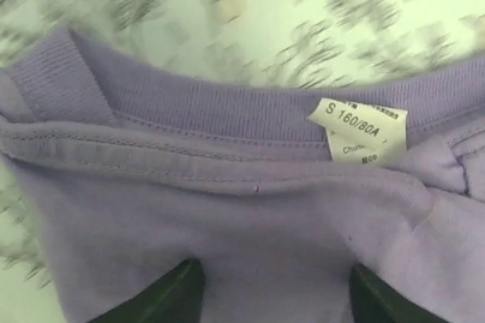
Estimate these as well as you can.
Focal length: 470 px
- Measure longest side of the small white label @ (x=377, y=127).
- 31mm, roughly.
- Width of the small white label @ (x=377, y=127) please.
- Maybe 11mm.
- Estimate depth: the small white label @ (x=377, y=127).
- About 145mm.
